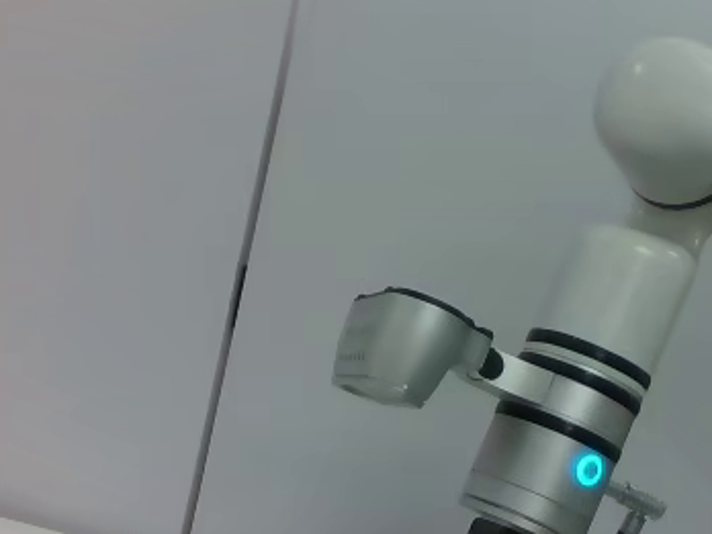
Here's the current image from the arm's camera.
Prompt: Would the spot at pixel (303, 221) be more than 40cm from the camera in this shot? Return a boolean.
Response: True

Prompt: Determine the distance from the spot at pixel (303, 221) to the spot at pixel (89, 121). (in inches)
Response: 5.9in.

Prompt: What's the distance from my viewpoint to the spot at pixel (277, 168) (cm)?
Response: 78.9cm.

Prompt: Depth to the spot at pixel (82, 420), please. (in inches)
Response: 32.3in.

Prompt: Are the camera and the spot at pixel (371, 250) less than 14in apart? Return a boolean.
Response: False

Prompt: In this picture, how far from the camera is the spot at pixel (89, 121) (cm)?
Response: 80.4cm.

